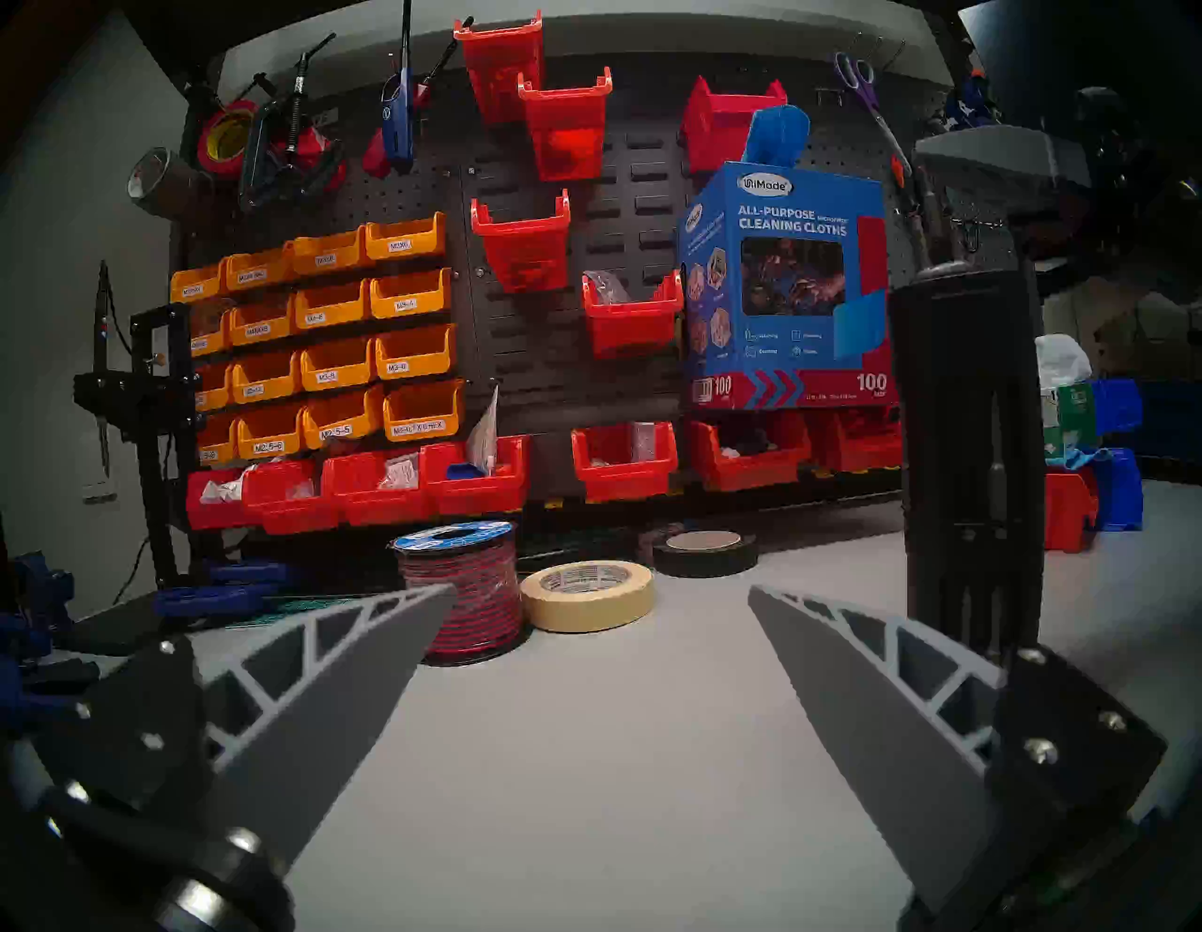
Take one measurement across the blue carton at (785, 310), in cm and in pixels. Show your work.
Actual span ≈ 23.4 cm
Endpoints: (776, 167), (792, 407)
Apparent span = √((792 - 776)² + (407 - 167)²) = 241 px
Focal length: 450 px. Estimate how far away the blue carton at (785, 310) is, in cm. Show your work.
Distance from the camera = focal length × actual span / apparent span = 450 × 23.4 / 241 = 43.7 cm
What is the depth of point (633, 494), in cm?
47.3
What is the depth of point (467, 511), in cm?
46.5
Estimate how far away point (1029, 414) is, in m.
0.148
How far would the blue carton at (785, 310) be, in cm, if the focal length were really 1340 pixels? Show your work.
Distance from the camera = focal length × actual span / apparent span = 1340 × 23.4 / 241 = 130.1 cm
